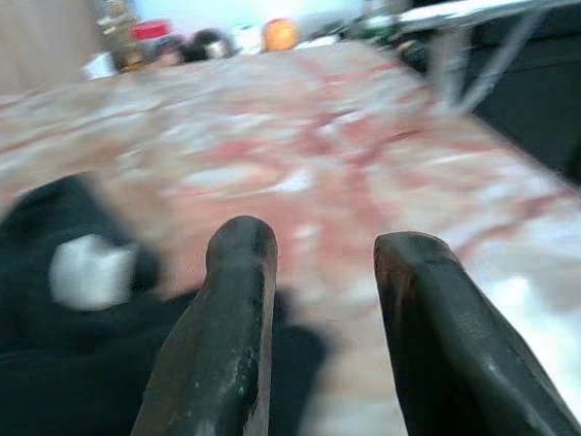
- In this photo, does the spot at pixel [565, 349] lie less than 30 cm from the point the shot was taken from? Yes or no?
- yes
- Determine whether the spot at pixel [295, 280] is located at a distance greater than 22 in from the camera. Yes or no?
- no
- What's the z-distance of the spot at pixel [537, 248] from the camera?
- 23.3 cm
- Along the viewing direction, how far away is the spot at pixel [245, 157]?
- 36.5 cm
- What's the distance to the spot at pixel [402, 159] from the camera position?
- 33.5 cm
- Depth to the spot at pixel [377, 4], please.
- 125.0 cm
